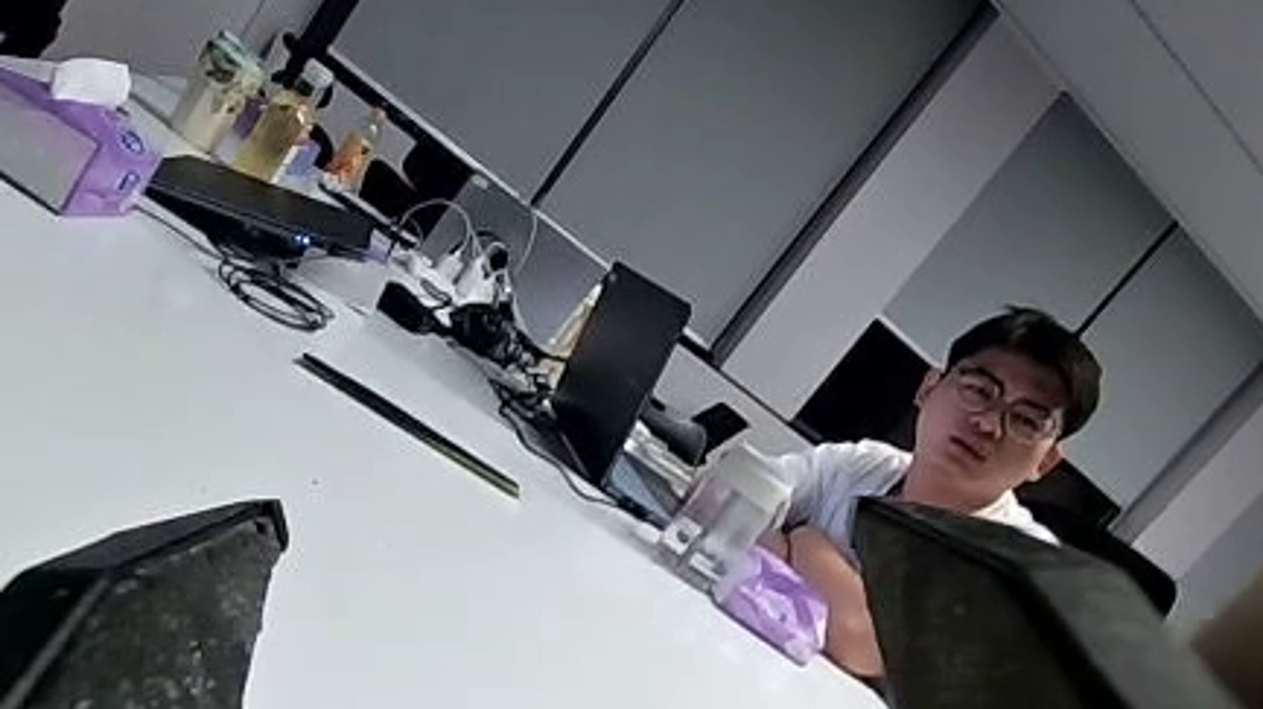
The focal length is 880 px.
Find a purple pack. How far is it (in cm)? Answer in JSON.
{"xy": [768, 599], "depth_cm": 92.1}
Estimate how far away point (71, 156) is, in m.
0.607
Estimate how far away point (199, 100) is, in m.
1.176
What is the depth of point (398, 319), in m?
1.111
